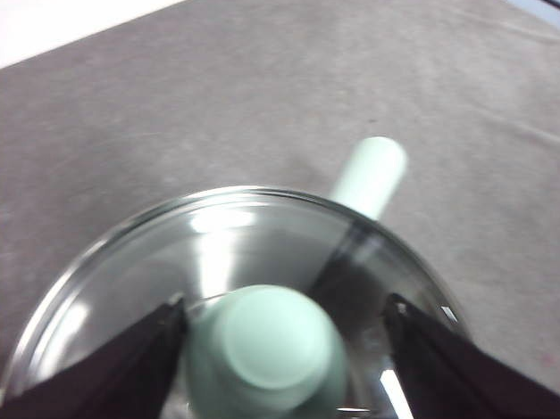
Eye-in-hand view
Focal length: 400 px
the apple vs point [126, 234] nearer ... Not visible
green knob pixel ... [266, 349]
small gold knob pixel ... No small gold knob visible
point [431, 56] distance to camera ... 20in
